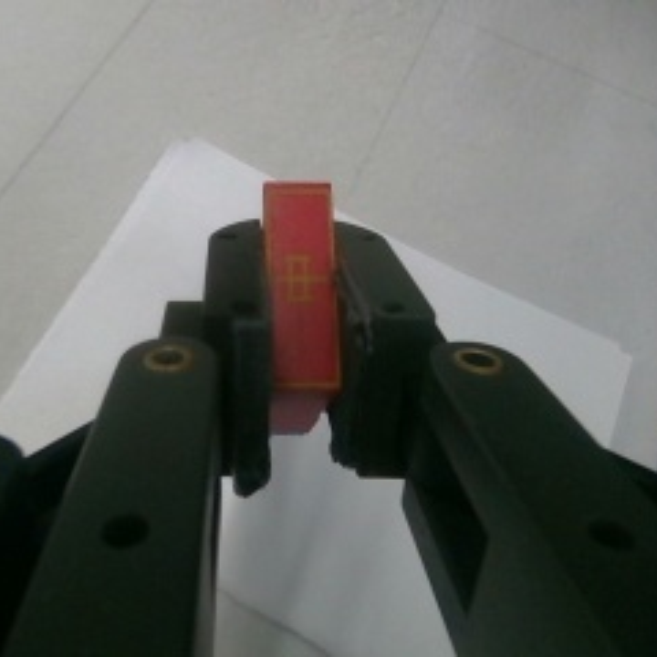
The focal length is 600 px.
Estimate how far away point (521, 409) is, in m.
0.07
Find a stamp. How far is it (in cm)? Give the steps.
Pixel: (299, 288)
Opposite edges: (295, 180), (307, 429)
Size in the image = sqrt((307 - 295)^2 + (429 - 180)^2) = 249 px
Actual size ≈ 4.5 cm
Distance from the camera = focal length * actual size / size in the image = 600 * 4.5 / 249 = 10.8 cm
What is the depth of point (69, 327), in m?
0.16
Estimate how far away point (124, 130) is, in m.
0.19
